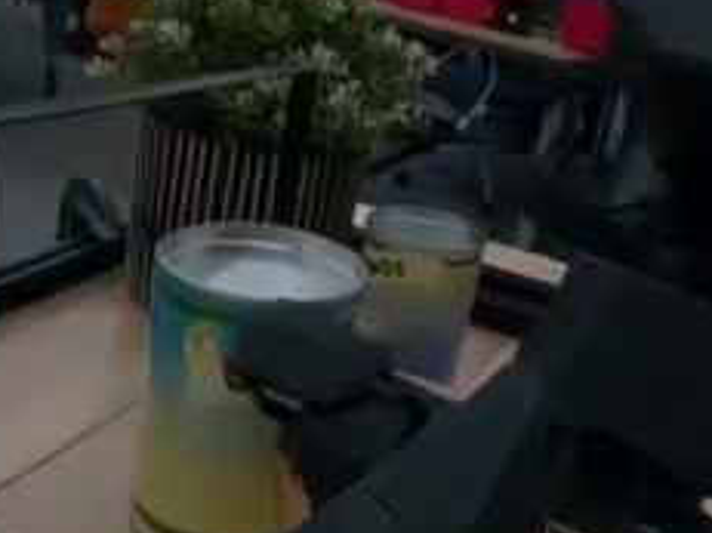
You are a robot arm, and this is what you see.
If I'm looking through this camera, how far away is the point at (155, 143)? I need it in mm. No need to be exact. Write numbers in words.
Six hundred eight millimetres
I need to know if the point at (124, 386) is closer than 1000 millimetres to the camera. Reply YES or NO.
YES
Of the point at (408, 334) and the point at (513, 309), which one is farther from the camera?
The point at (513, 309)
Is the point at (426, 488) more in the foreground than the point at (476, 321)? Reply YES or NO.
YES
